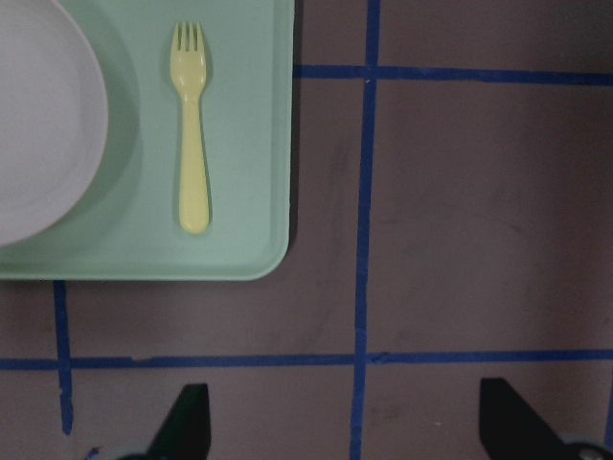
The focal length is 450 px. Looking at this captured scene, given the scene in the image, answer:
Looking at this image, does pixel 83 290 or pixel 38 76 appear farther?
pixel 83 290

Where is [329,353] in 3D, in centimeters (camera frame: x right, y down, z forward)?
(1.9, 10.3, 37.7)

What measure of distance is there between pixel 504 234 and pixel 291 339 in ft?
0.653

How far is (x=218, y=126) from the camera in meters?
0.342

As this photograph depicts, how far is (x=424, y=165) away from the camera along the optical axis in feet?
1.181

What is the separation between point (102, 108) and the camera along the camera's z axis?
31.2 centimetres

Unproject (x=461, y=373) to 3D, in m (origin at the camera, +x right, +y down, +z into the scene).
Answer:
(0.134, 0.124, 0.388)

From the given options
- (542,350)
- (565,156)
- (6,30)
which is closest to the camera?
(6,30)

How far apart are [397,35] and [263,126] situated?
0.409 ft

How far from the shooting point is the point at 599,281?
0.385m

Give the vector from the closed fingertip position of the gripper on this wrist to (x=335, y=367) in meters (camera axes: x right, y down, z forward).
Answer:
(0.012, 0.058, 0.219)

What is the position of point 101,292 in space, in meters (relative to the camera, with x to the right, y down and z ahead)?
(-0.166, 0.049, 0.356)

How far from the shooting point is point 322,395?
1.253 ft

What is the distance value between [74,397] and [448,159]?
0.365 meters

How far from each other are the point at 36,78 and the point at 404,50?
27.7 centimetres

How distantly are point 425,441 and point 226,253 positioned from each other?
0.243 m

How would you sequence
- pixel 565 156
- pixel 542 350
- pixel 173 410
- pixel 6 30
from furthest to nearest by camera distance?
1. pixel 542 350
2. pixel 565 156
3. pixel 6 30
4. pixel 173 410

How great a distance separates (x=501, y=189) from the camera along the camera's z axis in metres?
0.367

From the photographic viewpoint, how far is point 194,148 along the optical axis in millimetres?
339

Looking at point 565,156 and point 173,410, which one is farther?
point 565,156

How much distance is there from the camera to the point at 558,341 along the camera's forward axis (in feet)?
1.282

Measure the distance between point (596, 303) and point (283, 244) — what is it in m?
0.279

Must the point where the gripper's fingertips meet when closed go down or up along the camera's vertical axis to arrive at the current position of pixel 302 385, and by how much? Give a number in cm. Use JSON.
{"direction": "down", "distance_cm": 7.4}

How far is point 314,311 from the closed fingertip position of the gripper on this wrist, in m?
0.211

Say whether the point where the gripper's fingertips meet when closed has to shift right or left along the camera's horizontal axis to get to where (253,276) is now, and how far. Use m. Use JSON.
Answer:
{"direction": "left", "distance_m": 0.055}

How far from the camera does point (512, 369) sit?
15.41 inches
